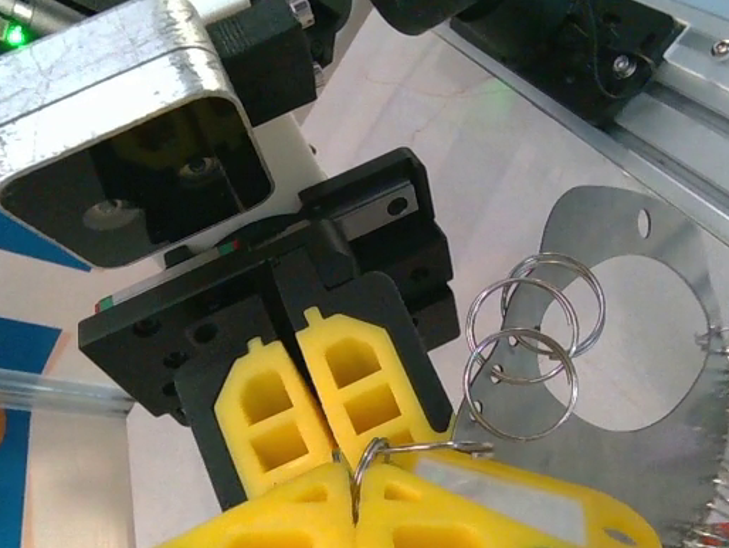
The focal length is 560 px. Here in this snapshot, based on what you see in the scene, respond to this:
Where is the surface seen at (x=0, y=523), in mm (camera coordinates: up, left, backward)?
(-309, 452, -667)

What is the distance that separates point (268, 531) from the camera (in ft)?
0.23

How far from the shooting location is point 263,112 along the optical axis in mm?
103

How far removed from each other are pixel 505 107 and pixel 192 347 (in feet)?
1.11

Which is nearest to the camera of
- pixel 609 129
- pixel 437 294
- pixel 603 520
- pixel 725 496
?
pixel 603 520

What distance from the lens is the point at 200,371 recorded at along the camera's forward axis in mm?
128

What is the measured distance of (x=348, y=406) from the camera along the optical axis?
118 millimetres

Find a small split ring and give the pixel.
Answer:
(373, 450)

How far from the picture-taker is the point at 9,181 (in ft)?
0.27

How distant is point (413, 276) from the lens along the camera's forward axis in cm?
16.5

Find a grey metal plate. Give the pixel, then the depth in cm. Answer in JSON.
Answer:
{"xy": [647, 375], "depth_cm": 28.6}

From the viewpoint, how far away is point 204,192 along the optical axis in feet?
0.34

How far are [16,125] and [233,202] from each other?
4.0 centimetres

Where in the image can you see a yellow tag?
(521, 511)

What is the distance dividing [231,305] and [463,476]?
68mm

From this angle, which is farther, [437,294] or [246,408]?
[437,294]

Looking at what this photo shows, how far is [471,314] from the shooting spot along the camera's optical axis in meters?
0.36

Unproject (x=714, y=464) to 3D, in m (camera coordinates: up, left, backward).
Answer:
(-0.087, -0.159, -0.253)

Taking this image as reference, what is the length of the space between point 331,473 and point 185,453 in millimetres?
643

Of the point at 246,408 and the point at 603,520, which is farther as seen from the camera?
the point at 246,408
